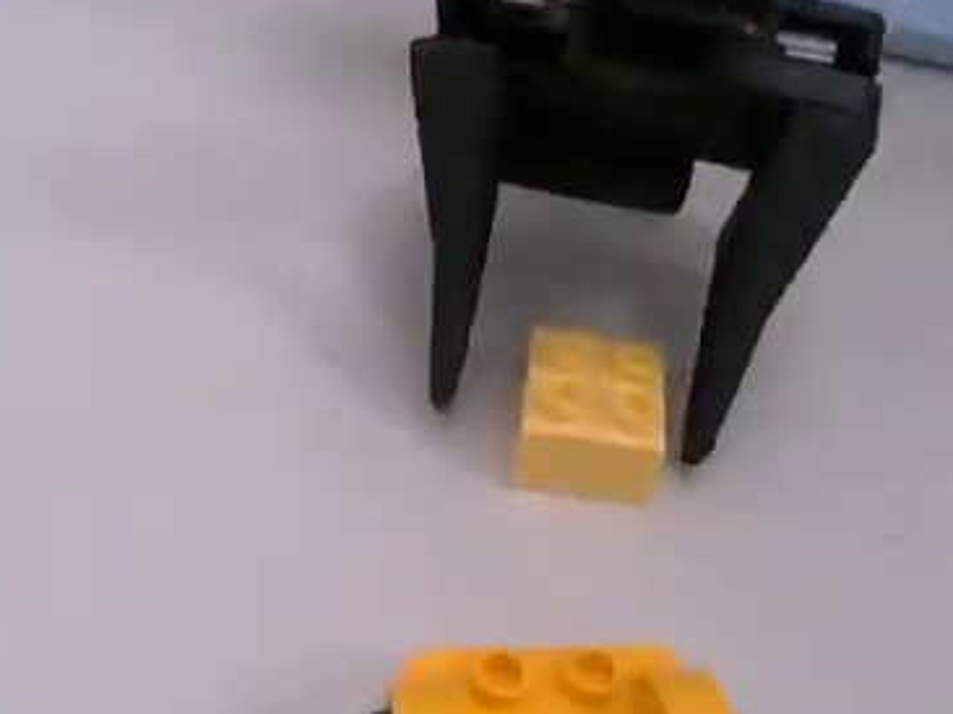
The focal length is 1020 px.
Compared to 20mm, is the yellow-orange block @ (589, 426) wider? yes
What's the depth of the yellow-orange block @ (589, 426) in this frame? roughly 0.223m
